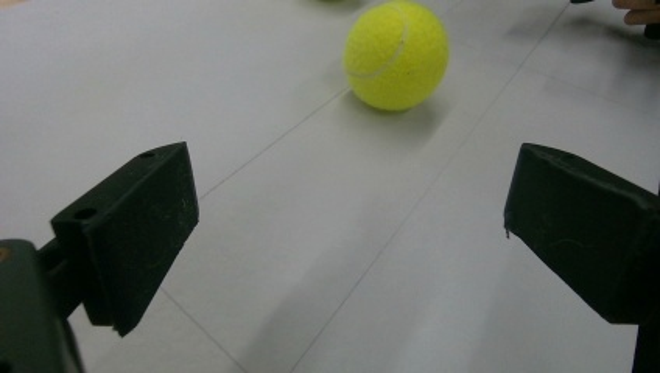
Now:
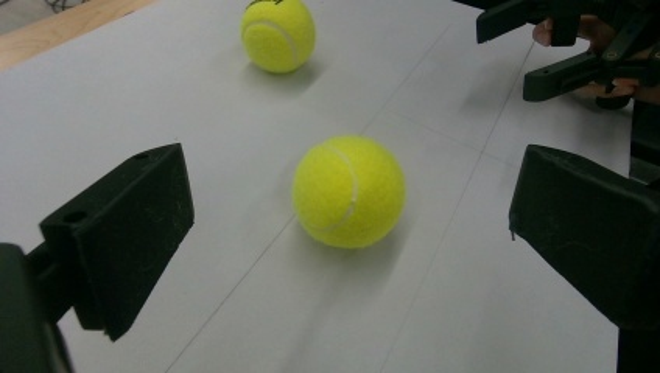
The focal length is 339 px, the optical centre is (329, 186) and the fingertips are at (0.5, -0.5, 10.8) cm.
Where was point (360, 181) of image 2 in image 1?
[410, 23]
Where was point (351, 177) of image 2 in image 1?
[402, 20]
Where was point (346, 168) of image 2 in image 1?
[398, 14]
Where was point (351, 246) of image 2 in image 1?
[395, 106]
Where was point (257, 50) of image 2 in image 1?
out of view
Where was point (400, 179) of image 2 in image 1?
[445, 35]
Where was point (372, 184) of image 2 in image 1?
[421, 28]
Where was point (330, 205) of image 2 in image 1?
[381, 45]
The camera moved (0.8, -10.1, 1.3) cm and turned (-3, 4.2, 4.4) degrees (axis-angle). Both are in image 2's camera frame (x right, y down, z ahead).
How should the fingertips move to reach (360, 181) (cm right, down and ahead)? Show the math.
Match in image 1: (410, 23)
Lens distortion: small
Without the rotation = (410, 23) rotated by (3, -4.2, -4.4) degrees = (372, -2)
Parallax in y = -2 − 181 = -183 px
Pixels from centre = -2 − 186 = -188 px
Depth = (focal length × move down − pixels from centre × move ahead) / parallax = (339 × (-10.1) − (-188) × 1.3) / (-183) = (-3423.9 − (-244.4)) / (-183) = -3179.5 / (-183) = 17.4 cm
Right of the camera = (x − centre x) × depth / focal length = (360 − 329) × 17.4 / 339 = 1.6 cm
Down from the camera = (y − centre y) × depth / focal length = (181 − 186) × 17.4 / 339 = -0.3 cm
Offset = (right, down, depth) − fingertips = (1.6, -0.3, 17.4) − (0.5, -0.5, 10.8) = (1.1, 0.2, 6.6) cm
Would the fingertips close on that exact spot? no
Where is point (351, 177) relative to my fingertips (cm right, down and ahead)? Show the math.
Match in image 1: (402, 20)
Lens distortion: small
Without the rotation = (402, 20) rotated by (3, -4.2, -4.4) degrees = (364, -5)
Parallax in y = -5 − 177 = -182 px
Pixels from centre = -5 − 186 = -191 px
Depth = (focal length × move down − pixels from centre × move ahead) / parallax = (339 × (-10.1) − (-191) × 1.3) / (-182) = (-3423.9 − (-248.3)) / (-182) = -3175.6 / (-182) = 17.4 cm
Right of the camera = (x − centre x) × depth / focal length = (351 − 329) × 17.4 / 339 = 1.1 cm
Down from the camera = (y − centre y) × depth / focal length = (177 − 186) × 17.4 / 339 = -0.5 cm
Offset = (right, down, depth) − fingertips = (1.1, -0.5, 17.4) − (0.5, -0.5, 10.8) = (0.6, 0.0, 6.6) cm
Would the fingertips close on that exact spot? no
